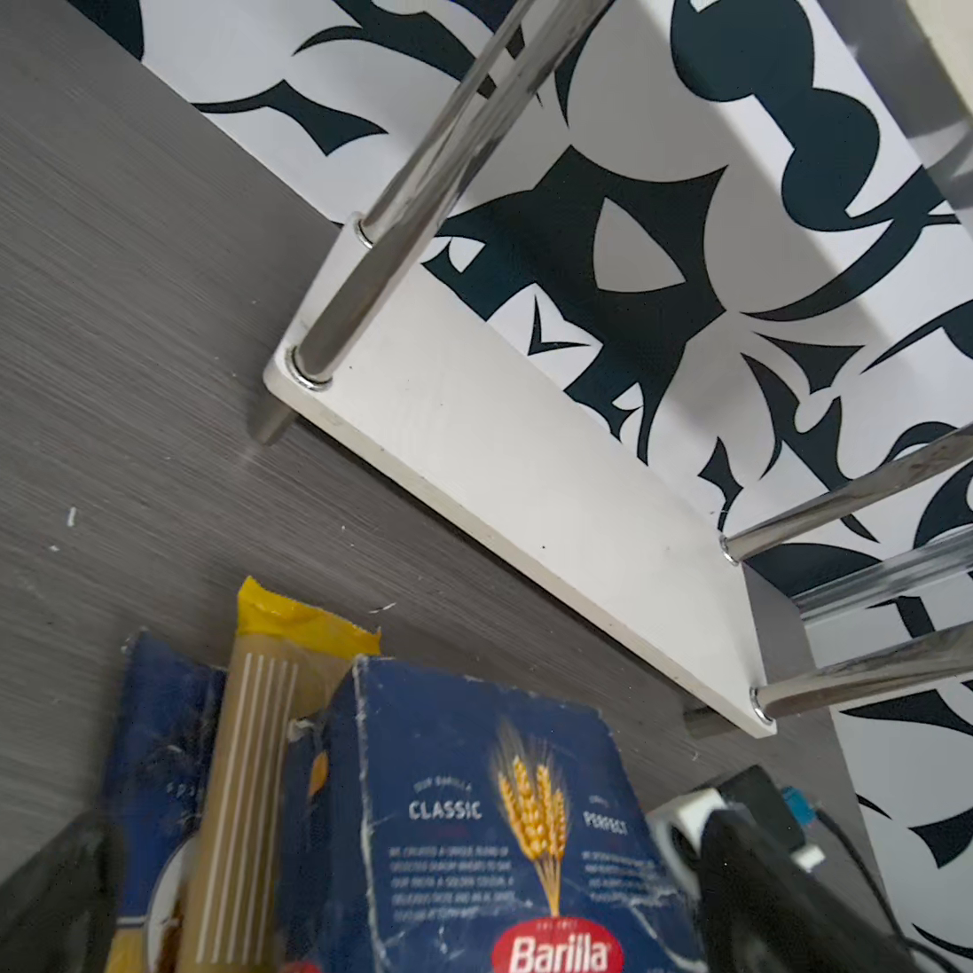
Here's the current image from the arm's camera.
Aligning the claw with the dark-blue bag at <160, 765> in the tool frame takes 10 cm left and 11 cm down.
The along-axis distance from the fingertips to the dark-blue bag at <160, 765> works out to 11 cm.
